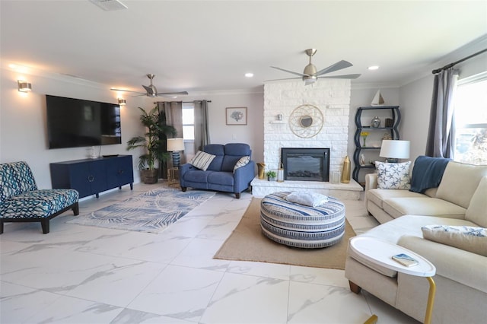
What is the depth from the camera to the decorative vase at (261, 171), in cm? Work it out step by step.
Edges: (260, 162), (261, 179)
True span across the view ≈ 36.6 cm
Apparent span = √((261 - 260)² + (179 - 162)²) = 17 px
Focal length ≈ 230 px
Distance from the camera = focal length × true span / apparent span = 230 × 36.6 / 17 = 495.2 cm
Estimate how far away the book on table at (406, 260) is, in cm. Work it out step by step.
Edges: (395, 255), (415, 265)
True span across the view ≈ 12.3 cm
Apparent span = √((415 - 395)² + (265 - 255)²) = 22 px
Distance from the camera = focal length × true span / apparent span = 230 × 12.3 / 22 = 128.6 cm
